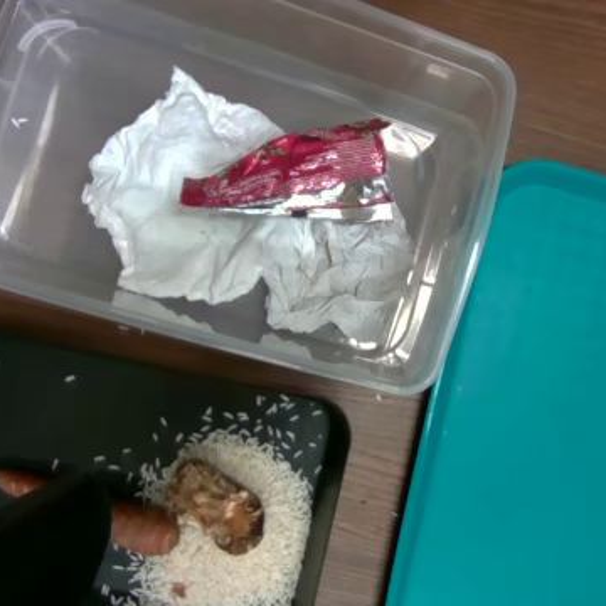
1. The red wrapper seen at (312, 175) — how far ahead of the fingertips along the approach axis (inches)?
10 inches
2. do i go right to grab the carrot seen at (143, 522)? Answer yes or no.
No
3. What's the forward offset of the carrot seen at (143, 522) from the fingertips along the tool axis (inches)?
7 inches
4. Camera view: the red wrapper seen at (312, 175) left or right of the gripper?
Left
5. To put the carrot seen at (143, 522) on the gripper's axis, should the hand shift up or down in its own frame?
Down
